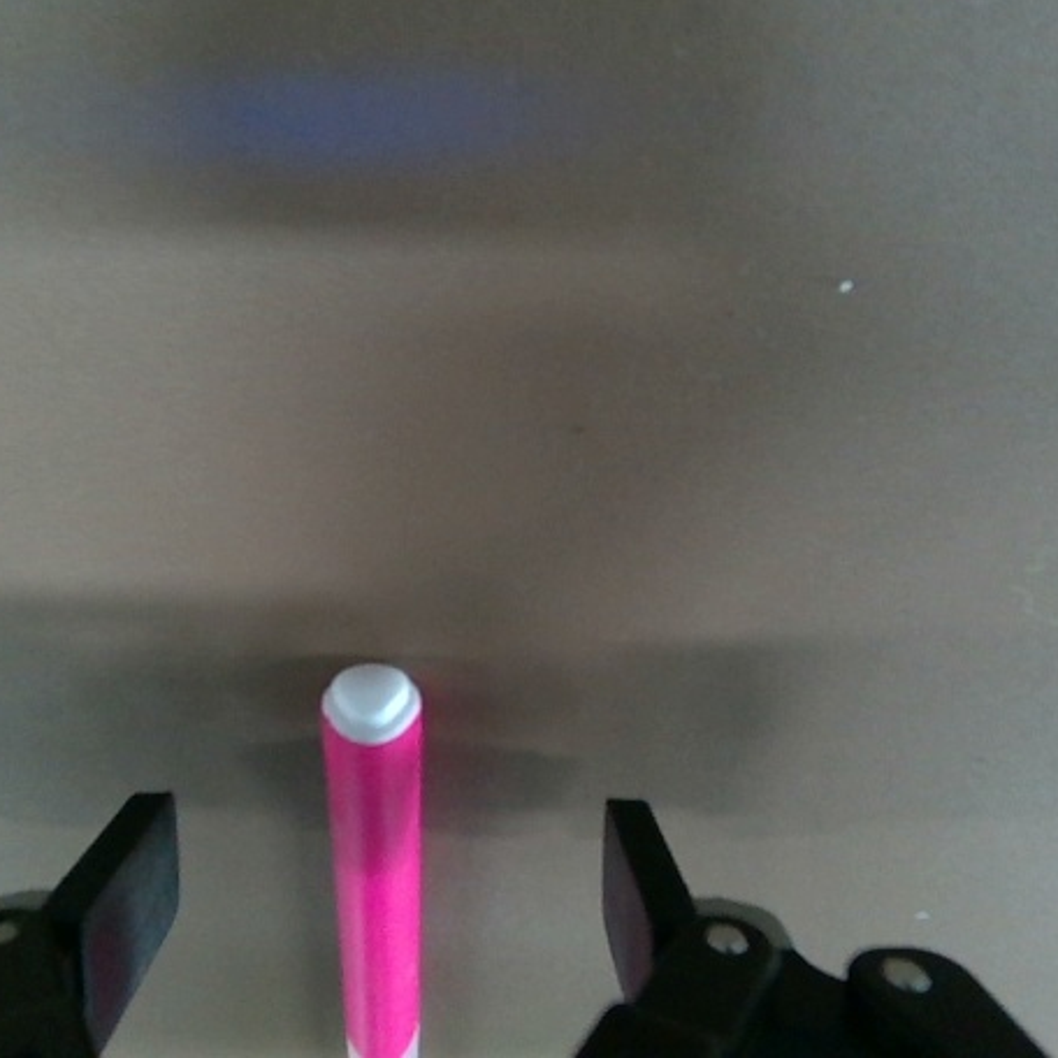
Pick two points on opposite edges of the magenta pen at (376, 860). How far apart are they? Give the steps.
True size ≈ 1.5 cm
Opposite edges: (332, 860), (421, 860)
Size in pixels = 421 - 332 = 89 px
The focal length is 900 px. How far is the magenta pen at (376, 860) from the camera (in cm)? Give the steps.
Depth = focal length × true size / size in pixels = 900 × 1.5 / 89 = 15.2 cm
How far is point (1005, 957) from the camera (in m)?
0.184
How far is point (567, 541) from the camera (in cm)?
13.6
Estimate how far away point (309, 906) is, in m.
0.180
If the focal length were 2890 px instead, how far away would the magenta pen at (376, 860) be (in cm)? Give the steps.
Depth = focal length × true size / size in pixels = 2890 × 1.5 / 89 = 48.7 cm
